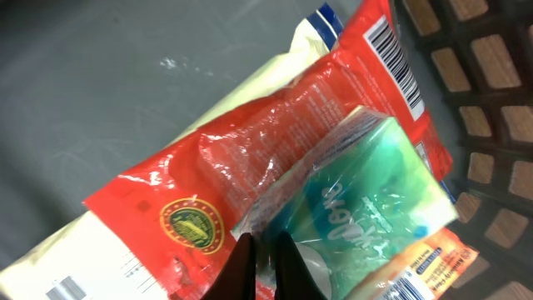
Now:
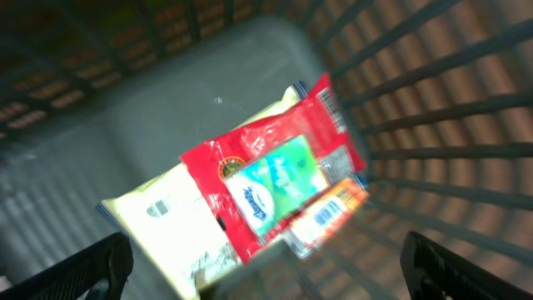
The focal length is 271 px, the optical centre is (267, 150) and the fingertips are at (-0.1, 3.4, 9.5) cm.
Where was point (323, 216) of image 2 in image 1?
out of view
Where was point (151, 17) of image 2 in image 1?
out of view
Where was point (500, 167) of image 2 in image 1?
out of view
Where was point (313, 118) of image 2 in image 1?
[357, 94]
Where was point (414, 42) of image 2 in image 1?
out of view
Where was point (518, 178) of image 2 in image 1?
out of view
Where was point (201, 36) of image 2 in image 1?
out of view
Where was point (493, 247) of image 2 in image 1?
out of view
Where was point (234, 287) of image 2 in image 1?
out of view
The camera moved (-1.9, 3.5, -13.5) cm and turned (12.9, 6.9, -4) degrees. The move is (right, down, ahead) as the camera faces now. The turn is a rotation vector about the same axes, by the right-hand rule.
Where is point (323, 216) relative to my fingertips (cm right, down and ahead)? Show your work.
Same point in image 1: out of view, so can't triangulate
Estimated depth: about 22.9 cm
Right of the camera = (x - centre x) * depth / focal length = (323 - 267) * 22.9 / 271 = 4.7 cm
Down from the camera = (y - centre y) * depth / focal length = (216 - 150) * 22.9 / 271 = 5.6 cm
Offset = (right, down, depth) - fingertips = (4.7, 5.6, 22.9) - (-0.1, 3.4, 9.5) = (4.8, 2.2, 13.4) cm
Between the fingers? no
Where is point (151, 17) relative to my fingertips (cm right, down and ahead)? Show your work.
Same point in image 1: out of view, so can't triangulate
Estimated depth: about 20.1 cm
Right of the camera: about -8.7 cm
Down from the camera: about -10.0 cm
Offset = (right, down, depth) - fingertips = (-8.7, -10.0, 20.1) - (-0.1, 3.4, 9.5) = (-8.6, -13.4, 10.6) cm
Between the fingers? no
